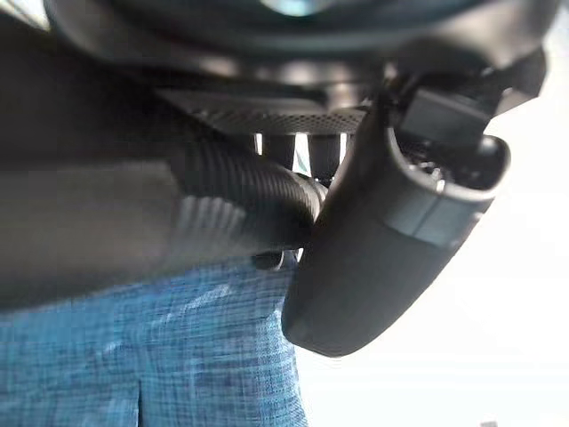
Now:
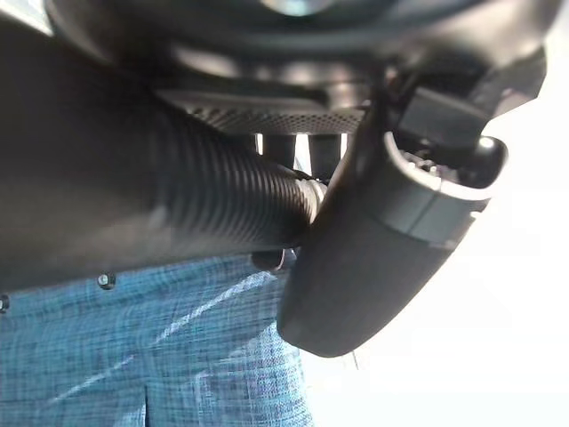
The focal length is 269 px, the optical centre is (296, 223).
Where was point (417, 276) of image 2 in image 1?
on the gripper
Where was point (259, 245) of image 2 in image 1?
on the gripper
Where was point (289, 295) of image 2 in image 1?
on the gripper
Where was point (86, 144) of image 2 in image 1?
on the gripper
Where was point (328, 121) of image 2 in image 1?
on the gripper
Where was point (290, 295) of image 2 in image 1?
on the gripper
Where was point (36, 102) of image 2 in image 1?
on the gripper
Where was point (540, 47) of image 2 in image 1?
on the gripper
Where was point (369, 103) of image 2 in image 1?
on the gripper
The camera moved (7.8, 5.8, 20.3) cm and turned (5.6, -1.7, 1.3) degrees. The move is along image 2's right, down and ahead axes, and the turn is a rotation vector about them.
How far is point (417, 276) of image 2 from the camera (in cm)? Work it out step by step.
In image 1: it moves with the camera, so can't triangulate
Depth by eye ~ 6.3 cm
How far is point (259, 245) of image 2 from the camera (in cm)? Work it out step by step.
In image 1: it moves with the camera, so can't triangulate
Depth by eye ~ 7.7 cm
